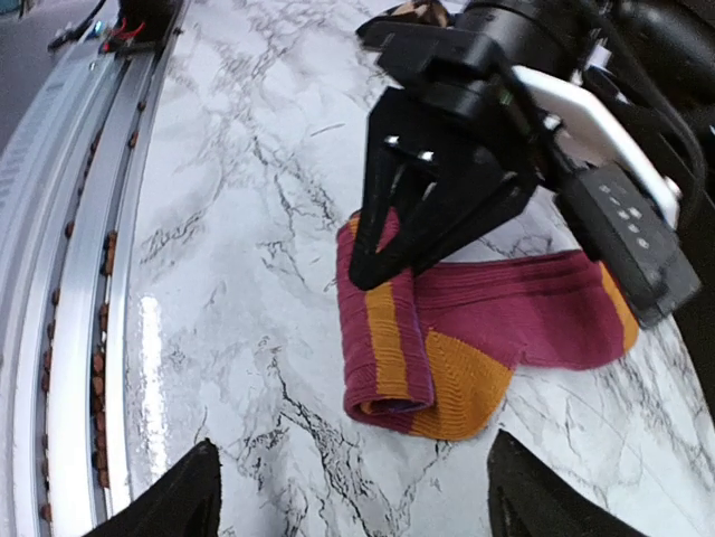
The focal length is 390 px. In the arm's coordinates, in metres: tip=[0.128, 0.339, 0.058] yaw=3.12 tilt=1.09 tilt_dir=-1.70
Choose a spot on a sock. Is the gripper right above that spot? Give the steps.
Sock: pixel (436, 344)
Where the gripper would land: (327, 476)
Offset right in the image: about 0.047 m
Offset up in the image: about 0.055 m
Image right, in the arm's axes = (cos(yaw), sin(yaw)) = (cos(3.12), sin(3.12)) = (-1.000, 0.022)
Image up, in the arm's axes = (-sin(yaw), cos(yaw)) = (-0.022, -1.000)
Move = offset right * image right + offset up * image up = 0.047 * (-1.000, 0.022) + 0.055 * (-0.022, -1.000) = (-0.048, -0.054) m
Target = tip + move = (0.128, 0.339) + (-0.048, -0.054) = (0.080, 0.285) m
Distance to move = sqrt((-0.048)^2 + (-0.054)^2) = 0.072 m
Lined up (within 0.02 m)? 0.072 >= 0.02, so no
